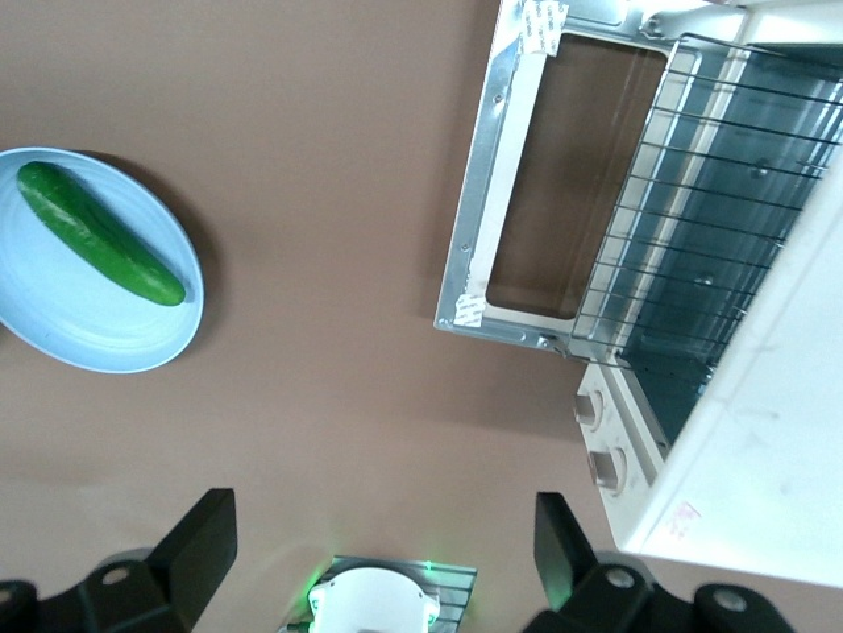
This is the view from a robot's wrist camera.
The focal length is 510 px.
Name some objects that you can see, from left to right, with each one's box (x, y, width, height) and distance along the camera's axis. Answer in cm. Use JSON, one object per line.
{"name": "light blue plate", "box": [0, 148, 204, 225], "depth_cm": 50.6}
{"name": "green cucumber", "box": [17, 161, 169, 145], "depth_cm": 42.3}
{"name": "white toaster oven", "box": [436, 0, 407, 587], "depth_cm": 40.7}

